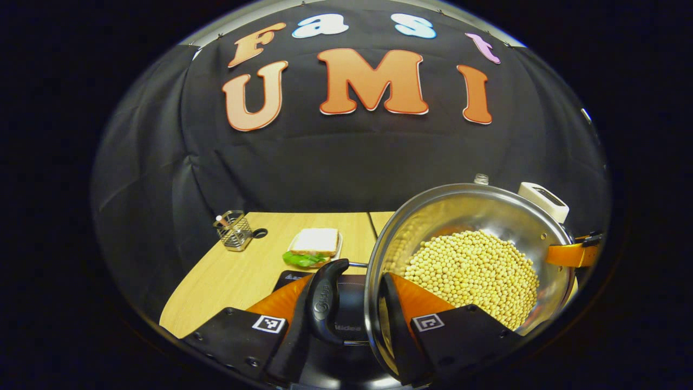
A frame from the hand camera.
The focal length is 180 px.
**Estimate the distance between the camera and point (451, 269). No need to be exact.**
Approximately 0.16 m.

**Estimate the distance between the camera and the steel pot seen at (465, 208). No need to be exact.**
Approximately 0.19 m.

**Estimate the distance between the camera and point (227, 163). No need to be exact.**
Approximately 0.59 m.

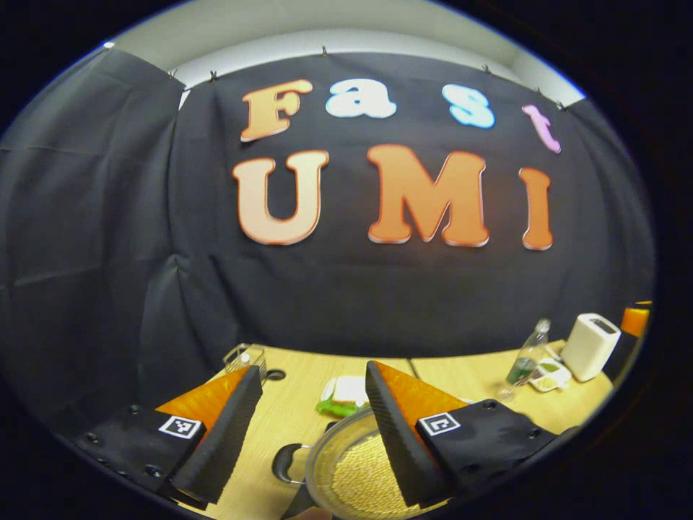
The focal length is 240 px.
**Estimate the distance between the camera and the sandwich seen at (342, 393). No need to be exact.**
Approximately 0.45 m.

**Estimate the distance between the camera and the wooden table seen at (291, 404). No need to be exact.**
Approximately 0.42 m.

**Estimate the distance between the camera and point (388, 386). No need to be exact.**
Approximately 0.10 m.

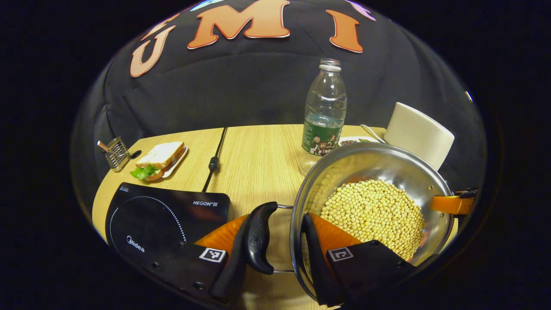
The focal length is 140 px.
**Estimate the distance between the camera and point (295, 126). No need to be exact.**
Approximately 0.45 m.

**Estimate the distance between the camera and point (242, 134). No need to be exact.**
Approximately 0.41 m.

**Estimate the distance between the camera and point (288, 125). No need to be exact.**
Approximately 0.46 m.

